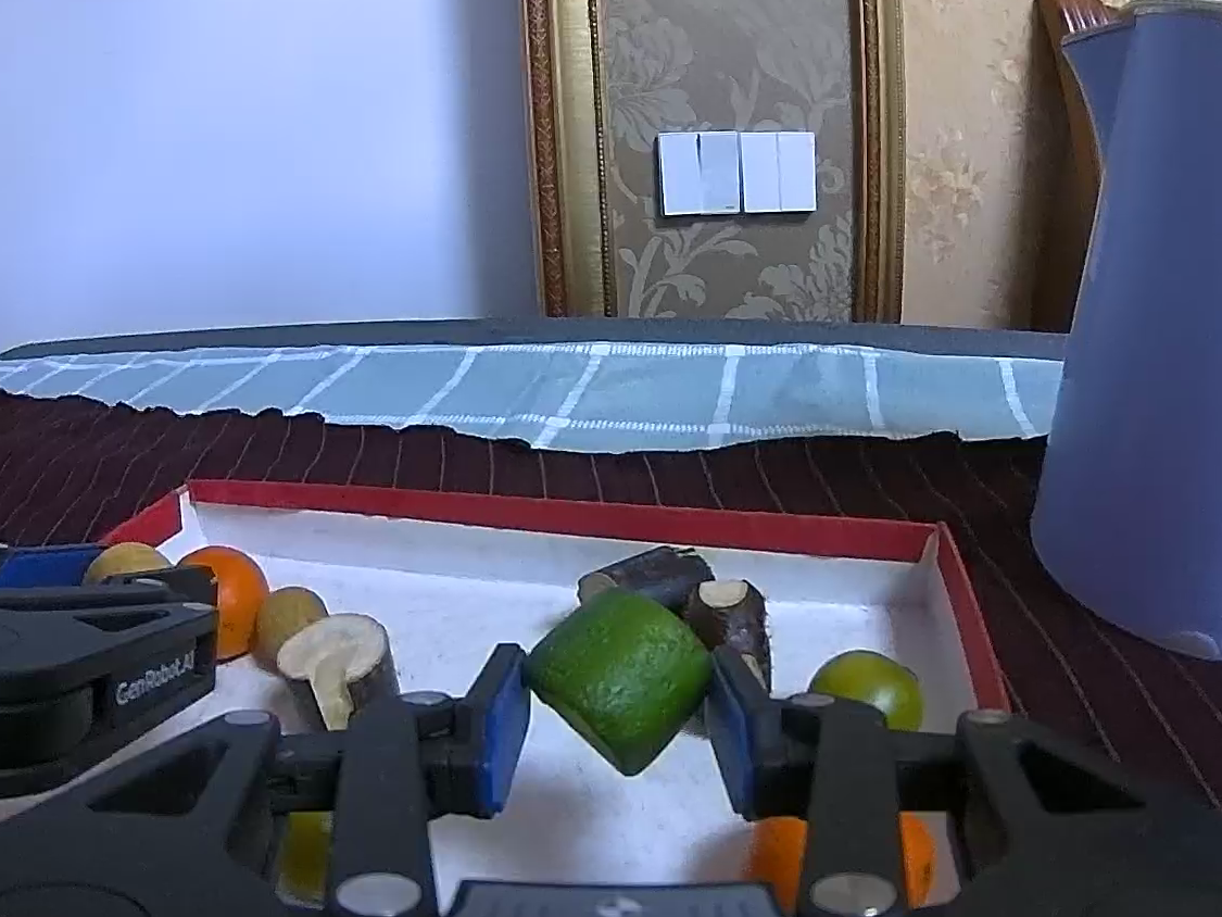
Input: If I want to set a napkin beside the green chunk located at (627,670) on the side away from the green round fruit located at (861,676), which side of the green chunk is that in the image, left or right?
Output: left
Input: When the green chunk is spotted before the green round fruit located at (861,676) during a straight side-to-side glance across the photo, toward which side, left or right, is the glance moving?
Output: right
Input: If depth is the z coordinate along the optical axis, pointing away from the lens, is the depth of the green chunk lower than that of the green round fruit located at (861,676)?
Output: yes
